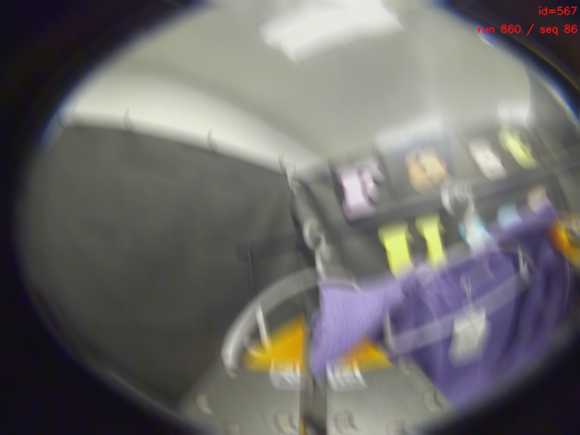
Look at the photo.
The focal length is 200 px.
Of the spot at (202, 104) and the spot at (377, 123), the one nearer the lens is the spot at (202, 104).
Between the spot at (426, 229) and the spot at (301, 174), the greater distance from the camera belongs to the spot at (301, 174).
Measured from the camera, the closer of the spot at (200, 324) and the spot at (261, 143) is the spot at (200, 324).
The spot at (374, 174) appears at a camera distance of 1.05m.
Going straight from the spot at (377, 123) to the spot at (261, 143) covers 1.65m.
